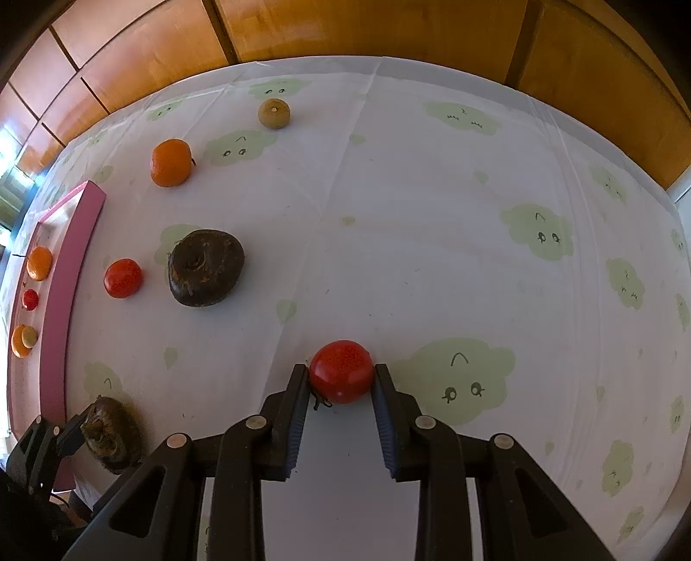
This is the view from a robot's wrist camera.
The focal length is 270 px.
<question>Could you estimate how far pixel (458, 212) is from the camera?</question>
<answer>The camera is 14.1 centimetres from pixel (458, 212).</answer>
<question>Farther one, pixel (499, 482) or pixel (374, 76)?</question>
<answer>Pixel (374, 76), I'd say.</answer>
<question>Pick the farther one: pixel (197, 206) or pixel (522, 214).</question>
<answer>The farther one is pixel (197, 206).</answer>
